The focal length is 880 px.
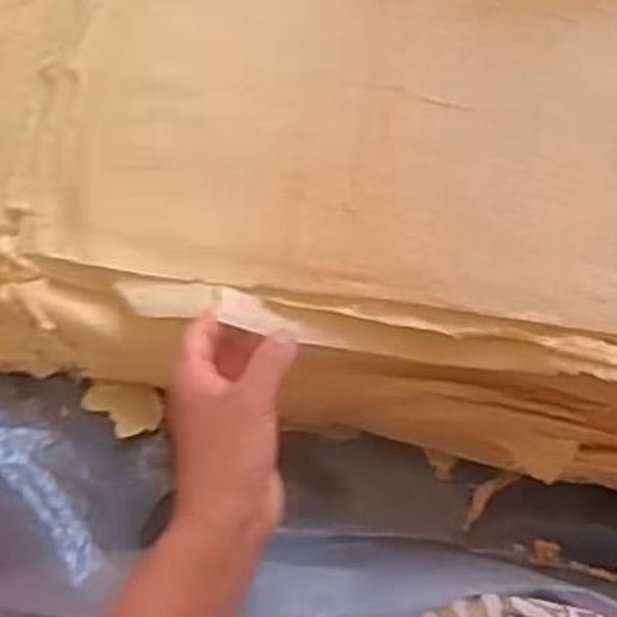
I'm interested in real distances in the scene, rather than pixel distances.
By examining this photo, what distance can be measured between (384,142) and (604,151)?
145 millimetres

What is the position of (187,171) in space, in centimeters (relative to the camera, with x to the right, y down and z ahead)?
(-7.8, -9.0, 59.7)

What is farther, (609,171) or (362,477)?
(362,477)

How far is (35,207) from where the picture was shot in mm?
606

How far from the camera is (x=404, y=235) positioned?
0.563 metres

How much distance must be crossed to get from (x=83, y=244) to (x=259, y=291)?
12.3 cm

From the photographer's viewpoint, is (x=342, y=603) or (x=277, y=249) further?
(x=277, y=249)

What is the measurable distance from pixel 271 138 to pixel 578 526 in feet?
1.096

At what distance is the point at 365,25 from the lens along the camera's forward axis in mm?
590

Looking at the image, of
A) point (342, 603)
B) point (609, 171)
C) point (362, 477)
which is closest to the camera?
point (342, 603)

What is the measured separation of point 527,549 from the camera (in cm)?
58.9

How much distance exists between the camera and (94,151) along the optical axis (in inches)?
24.09

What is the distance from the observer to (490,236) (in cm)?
55.4

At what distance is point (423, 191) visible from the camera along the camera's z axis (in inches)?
22.35

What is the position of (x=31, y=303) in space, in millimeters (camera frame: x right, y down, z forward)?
(-177, -3, 589)

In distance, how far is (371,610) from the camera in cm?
49.3

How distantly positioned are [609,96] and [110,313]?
1.181ft

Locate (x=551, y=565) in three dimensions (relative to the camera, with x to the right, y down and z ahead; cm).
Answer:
(16.4, 17.3, 57.5)

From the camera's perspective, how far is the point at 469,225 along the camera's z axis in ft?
1.829

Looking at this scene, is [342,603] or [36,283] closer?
[342,603]

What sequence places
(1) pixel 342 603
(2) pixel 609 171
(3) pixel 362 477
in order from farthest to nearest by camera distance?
(3) pixel 362 477
(2) pixel 609 171
(1) pixel 342 603

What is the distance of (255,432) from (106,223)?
200 mm

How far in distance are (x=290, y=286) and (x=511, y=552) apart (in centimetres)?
23.6
